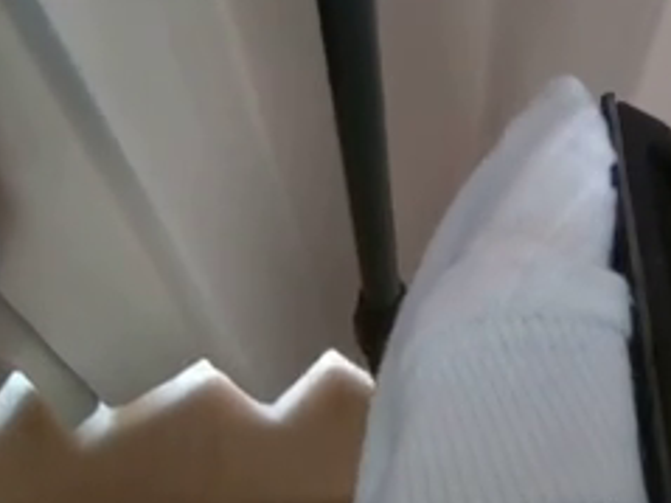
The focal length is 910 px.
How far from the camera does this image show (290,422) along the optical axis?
54.51 inches

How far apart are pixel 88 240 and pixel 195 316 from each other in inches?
7.66

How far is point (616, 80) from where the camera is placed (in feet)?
2.450

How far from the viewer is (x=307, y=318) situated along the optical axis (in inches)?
48.12

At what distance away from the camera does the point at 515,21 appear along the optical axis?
2.359 feet

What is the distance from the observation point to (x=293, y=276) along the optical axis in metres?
1.113

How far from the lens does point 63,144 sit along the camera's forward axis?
90.7 cm

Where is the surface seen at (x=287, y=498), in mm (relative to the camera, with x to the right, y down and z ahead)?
(-54, 339, 1331)

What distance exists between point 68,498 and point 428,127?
32.44 inches

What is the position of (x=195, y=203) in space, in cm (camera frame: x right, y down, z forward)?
(-12.7, -4.8, 92.5)

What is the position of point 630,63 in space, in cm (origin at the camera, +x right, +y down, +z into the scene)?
(25.0, -15.9, 73.4)

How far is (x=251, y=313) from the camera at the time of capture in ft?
3.731

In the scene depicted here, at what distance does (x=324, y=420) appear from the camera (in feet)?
4.526

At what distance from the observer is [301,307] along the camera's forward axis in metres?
1.196
